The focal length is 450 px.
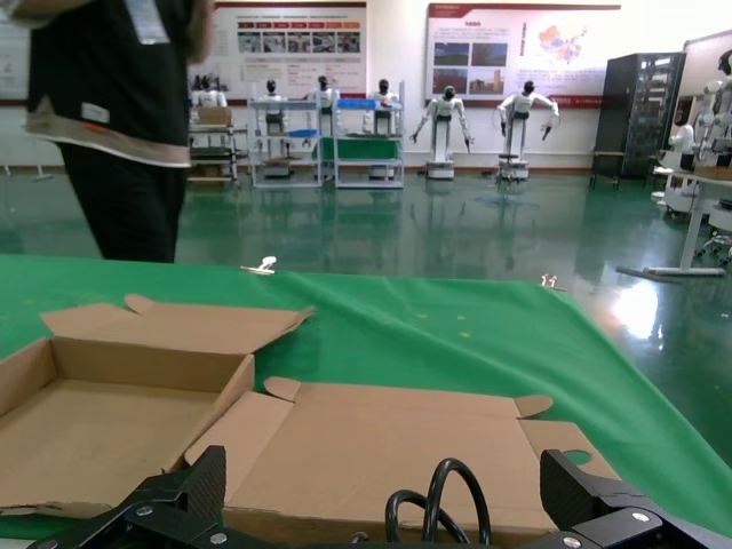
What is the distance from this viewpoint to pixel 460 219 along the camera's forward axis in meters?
4.188

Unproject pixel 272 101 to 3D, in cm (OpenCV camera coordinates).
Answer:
(-107.7, -197.7, 504.3)

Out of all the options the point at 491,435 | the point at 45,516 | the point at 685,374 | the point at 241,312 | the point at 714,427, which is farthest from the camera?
the point at 685,374

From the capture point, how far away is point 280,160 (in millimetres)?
5355

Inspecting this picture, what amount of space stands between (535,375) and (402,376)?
0.166m

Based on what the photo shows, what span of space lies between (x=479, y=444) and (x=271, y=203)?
452.4cm

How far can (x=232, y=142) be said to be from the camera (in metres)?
5.377

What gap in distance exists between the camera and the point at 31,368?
495 millimetres

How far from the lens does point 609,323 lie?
2319mm

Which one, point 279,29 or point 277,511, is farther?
point 279,29

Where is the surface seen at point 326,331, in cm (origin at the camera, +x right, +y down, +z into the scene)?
(-6.1, 8.0, 65.6)

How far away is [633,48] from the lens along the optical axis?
5382 mm

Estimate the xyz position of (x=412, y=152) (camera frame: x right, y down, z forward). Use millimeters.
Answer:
(575, -1610, 5839)

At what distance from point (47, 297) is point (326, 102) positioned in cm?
476.2

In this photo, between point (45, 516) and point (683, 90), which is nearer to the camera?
point (45, 516)

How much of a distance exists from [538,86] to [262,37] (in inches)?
138.08

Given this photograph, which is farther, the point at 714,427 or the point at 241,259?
the point at 241,259

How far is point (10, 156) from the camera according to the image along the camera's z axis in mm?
5930

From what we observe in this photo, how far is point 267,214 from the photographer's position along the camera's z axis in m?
4.264

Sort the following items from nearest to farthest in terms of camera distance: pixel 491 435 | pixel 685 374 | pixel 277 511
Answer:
pixel 277 511
pixel 491 435
pixel 685 374

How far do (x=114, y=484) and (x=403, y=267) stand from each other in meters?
2.712

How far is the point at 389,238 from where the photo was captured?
142.78 inches

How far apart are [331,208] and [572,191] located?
2.977 metres
